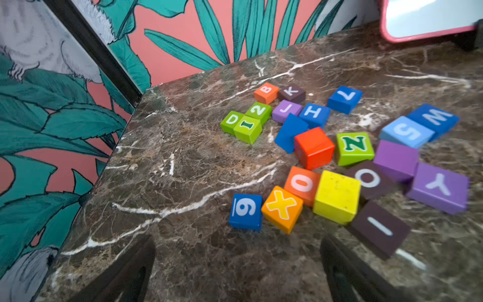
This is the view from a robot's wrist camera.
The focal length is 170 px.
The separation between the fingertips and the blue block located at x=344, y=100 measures 213 mm.
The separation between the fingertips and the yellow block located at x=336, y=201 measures 91 mm.
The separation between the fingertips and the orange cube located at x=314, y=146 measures 121 mm.
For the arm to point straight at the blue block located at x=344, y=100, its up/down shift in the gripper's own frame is 40 mm up.
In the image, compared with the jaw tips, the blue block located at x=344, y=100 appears higher.
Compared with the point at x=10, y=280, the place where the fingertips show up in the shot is higher.
